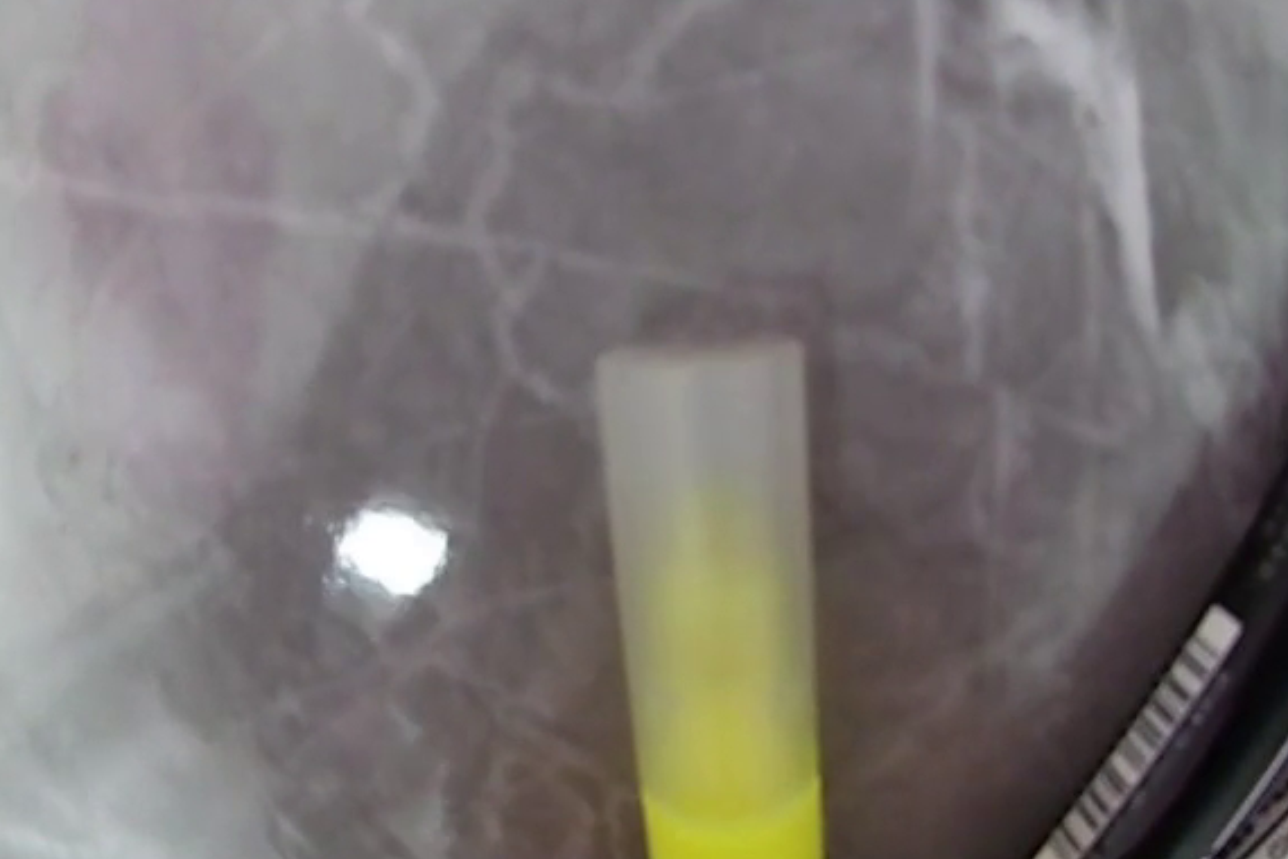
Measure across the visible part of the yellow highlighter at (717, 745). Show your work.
Physical size ≈ 1.5 cm
Endpoints: (636, 749), (817, 741)
Size in pixels = √((817 - 636)² + (749 - 741)²) = 181 px
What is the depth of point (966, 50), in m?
0.069
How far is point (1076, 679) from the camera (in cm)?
8.3
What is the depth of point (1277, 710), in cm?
7.0
